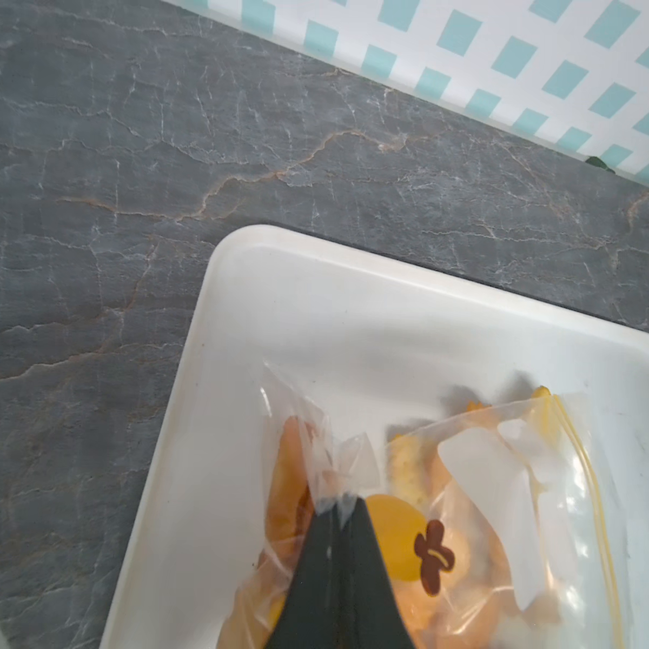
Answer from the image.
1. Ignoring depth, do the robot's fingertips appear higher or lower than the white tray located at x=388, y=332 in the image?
lower
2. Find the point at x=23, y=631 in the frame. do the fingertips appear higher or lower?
higher
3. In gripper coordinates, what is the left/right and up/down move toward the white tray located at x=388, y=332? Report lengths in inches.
right: 1.4 in, down: 1.3 in
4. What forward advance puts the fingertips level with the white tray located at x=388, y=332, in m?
0.152 m
